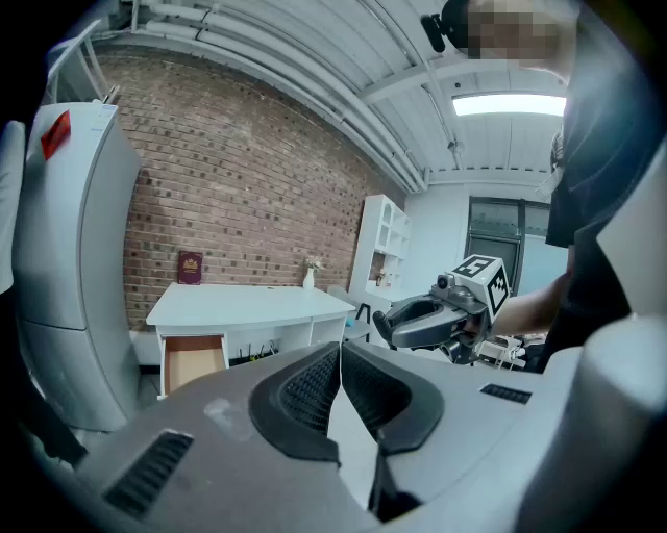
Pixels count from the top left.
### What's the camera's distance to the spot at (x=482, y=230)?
approximately 196.2 cm

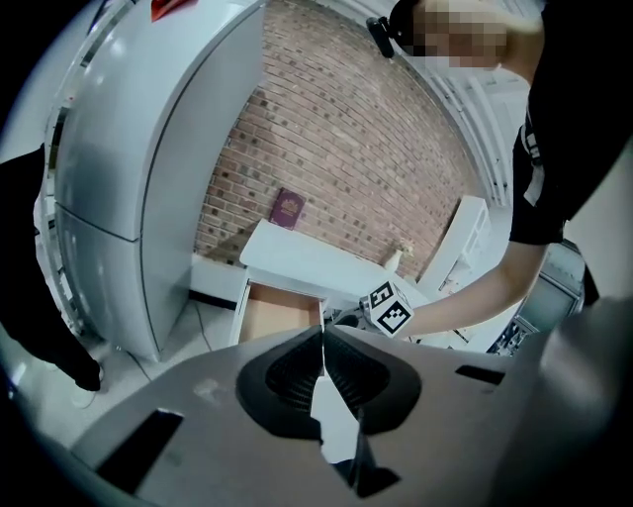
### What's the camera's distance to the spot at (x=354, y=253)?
approximately 118.0 cm

